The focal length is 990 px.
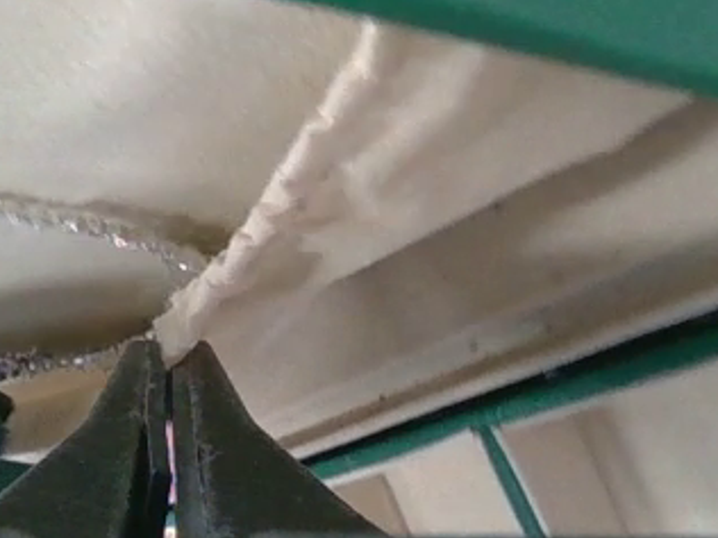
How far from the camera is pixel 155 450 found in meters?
0.099

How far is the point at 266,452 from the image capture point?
99 millimetres

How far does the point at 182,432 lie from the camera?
105mm

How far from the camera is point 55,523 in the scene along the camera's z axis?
7.7 centimetres
